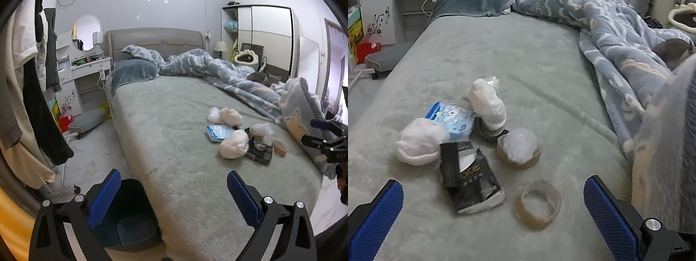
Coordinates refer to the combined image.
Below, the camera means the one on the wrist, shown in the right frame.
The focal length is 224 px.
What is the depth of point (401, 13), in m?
1.72
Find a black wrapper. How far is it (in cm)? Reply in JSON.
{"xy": [472, 179], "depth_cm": 22.9}
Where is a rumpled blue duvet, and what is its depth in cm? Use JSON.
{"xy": [614, 33], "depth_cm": 56.6}
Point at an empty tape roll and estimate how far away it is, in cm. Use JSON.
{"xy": [537, 204], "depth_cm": 22.8}
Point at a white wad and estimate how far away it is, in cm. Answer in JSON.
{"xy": [418, 145], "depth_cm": 23.0}
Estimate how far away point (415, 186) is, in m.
0.23
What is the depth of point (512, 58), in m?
0.55
